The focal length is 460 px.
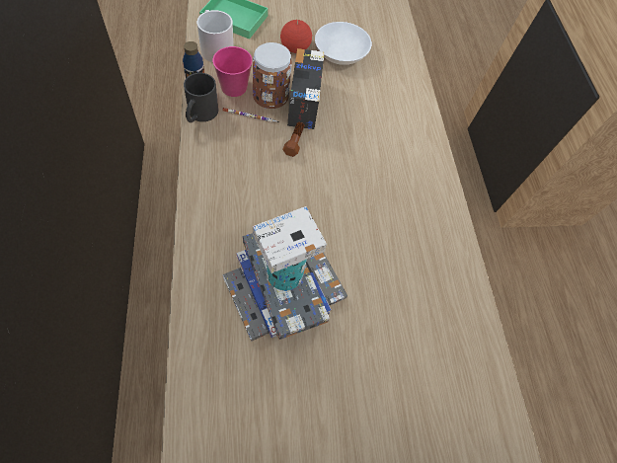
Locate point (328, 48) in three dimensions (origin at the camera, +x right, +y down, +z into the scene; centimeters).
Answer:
(5.0, -47.7, 121.0)

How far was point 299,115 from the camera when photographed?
104.4 cm

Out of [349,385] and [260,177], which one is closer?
[349,385]

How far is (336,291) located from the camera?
0.885 meters

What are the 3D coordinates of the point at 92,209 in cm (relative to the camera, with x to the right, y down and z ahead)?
(-66.5, -6.6, 139.4)

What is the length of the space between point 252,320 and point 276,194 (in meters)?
0.284

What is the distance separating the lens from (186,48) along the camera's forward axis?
3.262 ft

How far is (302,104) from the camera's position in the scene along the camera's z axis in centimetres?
101.3

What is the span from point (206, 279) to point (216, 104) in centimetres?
41.9

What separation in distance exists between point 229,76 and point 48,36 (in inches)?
19.07

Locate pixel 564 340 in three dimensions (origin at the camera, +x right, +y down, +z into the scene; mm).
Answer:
(1013, 432, 1904)

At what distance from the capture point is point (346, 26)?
3.978ft

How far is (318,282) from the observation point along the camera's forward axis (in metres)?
0.890

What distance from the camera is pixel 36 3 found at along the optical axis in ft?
3.409

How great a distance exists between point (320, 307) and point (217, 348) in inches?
7.81

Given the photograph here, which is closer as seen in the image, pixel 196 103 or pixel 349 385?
pixel 349 385

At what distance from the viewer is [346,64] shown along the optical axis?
1.168 metres

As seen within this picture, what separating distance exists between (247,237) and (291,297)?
14.4cm

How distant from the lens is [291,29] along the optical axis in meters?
1.135

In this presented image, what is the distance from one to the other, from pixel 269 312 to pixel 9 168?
1.974 ft
